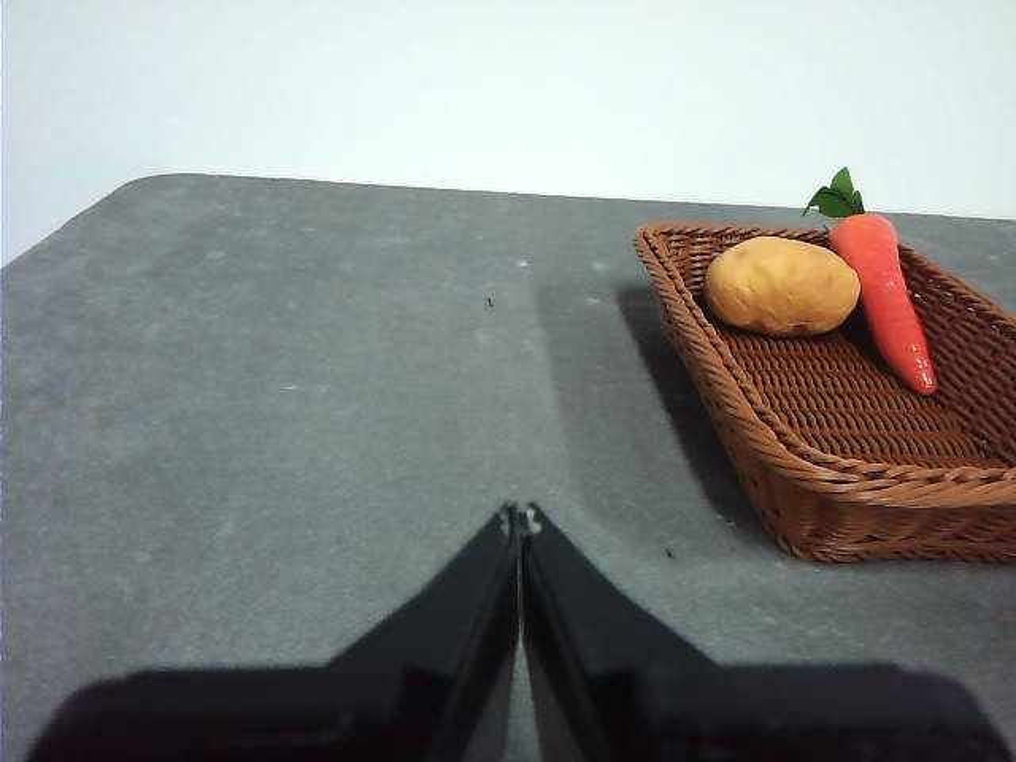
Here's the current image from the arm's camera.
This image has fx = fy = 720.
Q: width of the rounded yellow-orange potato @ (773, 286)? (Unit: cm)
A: 6.1 centimetres
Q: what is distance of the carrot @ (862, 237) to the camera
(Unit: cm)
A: 47.1 centimetres
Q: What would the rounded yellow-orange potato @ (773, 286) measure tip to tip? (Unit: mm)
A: 91 millimetres
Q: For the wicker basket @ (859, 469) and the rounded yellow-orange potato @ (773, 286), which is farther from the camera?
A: The rounded yellow-orange potato
